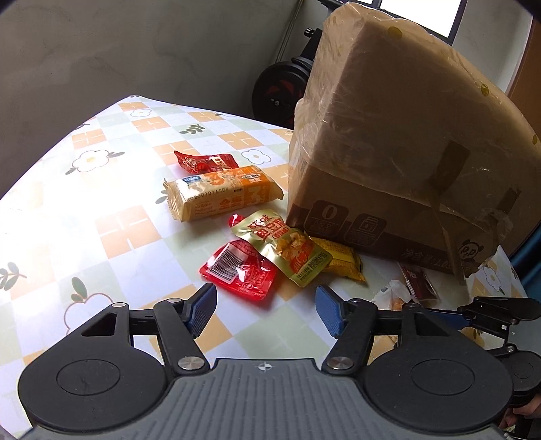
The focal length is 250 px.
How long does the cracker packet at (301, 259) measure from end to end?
86 millimeters.
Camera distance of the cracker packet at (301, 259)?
221 millimeters.
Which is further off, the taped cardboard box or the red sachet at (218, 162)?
The red sachet.
